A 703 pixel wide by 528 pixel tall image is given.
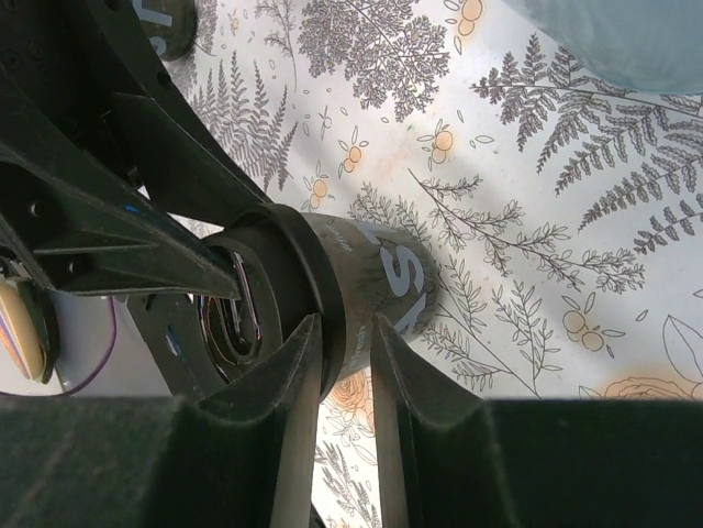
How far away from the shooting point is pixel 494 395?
0.215 m

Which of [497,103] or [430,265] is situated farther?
[430,265]

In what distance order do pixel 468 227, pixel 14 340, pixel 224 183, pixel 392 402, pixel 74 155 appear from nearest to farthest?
pixel 392 402 → pixel 74 155 → pixel 224 183 → pixel 468 227 → pixel 14 340

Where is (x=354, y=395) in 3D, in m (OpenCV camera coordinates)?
(0.002, 0.083, 0.284)

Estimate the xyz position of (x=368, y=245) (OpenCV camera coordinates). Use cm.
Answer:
(0.7, -0.9, 17.7)

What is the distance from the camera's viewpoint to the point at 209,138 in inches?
7.35

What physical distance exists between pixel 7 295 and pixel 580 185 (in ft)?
3.061

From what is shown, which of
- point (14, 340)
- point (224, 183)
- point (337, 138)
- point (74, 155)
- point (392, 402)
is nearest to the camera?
point (392, 402)

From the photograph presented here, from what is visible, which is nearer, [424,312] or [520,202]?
[520,202]

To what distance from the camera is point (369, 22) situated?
24.1 cm

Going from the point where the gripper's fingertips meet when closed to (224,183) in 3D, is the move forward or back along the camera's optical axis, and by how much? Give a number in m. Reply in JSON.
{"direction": "forward", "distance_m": 0.041}

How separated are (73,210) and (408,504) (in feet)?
0.527

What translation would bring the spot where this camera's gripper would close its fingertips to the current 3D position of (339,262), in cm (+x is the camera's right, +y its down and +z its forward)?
(-0.3, -2.1, 0.4)

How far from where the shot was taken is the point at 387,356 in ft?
0.336

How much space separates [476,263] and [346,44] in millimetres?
151

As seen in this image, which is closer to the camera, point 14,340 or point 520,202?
point 520,202

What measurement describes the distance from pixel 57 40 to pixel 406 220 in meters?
0.172

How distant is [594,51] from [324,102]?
15.6 centimetres

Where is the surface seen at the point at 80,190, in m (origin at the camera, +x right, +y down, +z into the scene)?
(-0.092, -0.026, 0.145)

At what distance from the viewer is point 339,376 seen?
0.162 meters

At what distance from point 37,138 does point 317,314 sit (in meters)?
0.107

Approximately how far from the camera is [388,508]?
0.289 feet

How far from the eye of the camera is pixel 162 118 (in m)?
0.178

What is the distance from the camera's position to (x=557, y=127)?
0.592ft

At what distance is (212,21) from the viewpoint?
0.347 m

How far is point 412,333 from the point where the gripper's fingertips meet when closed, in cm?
7.7

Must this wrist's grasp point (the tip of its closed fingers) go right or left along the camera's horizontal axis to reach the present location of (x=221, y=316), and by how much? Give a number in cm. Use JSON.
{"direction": "left", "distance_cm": 5.3}
